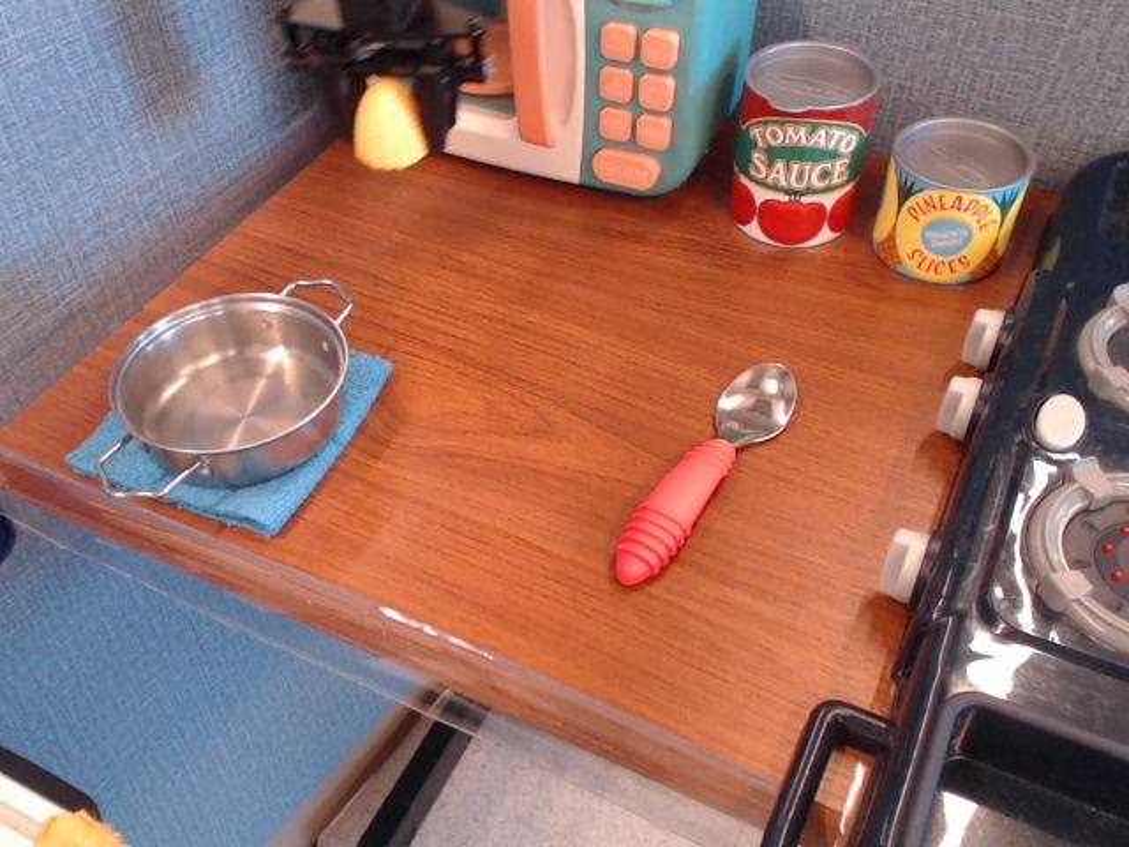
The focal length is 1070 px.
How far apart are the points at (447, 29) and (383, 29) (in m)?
0.029
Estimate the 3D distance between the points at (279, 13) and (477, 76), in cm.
9.7
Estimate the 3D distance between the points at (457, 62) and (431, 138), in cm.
4.2
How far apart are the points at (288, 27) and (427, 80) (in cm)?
7.2
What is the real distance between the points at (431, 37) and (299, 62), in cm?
7.5
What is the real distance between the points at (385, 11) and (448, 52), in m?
0.036
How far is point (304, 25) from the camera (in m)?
0.497
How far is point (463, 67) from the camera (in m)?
0.502
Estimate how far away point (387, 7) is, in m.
0.477
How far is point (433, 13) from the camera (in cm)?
49.6
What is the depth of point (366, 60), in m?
0.510
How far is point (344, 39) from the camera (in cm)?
51.8
